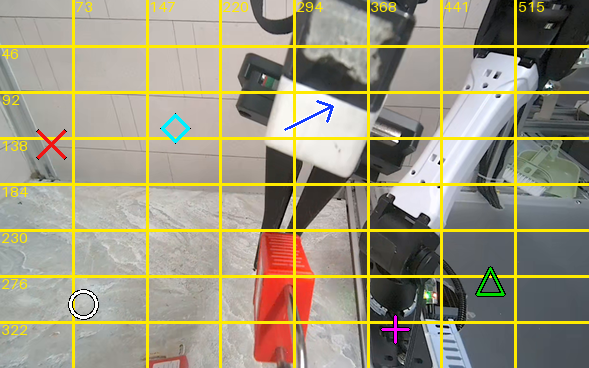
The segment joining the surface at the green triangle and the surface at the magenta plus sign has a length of 20.2 cm.
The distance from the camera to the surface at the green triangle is 50.3 cm.
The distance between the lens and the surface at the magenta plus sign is 41.2 cm.
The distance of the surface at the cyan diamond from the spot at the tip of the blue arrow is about 68.1 cm.
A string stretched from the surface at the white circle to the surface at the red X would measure 46.8 cm.
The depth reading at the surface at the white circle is 45.6 cm.
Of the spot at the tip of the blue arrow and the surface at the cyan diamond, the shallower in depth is the spot at the tip of the blue arrow.
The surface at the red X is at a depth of 75.2 cm.
